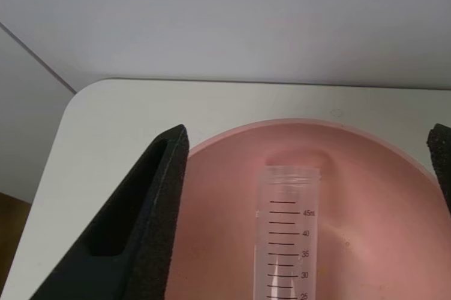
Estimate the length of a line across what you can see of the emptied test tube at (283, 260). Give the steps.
True size ≈ 2.9 cm
Opposite edges: (254, 260), (316, 262)
Apparent size = √((316 - 254)² + (262 - 260)²) = 62 px
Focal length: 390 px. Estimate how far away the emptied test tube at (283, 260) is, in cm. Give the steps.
Depth = focal length · true size / apparent size = 390 · 2.9 / 62 = 18.2 cm
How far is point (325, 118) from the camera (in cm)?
25.6
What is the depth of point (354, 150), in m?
0.18
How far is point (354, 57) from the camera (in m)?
0.23
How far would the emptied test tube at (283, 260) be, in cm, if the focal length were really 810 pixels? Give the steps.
Depth = focal length · true size / apparent size = 810 · 2.9 / 62 = 37.9 cm
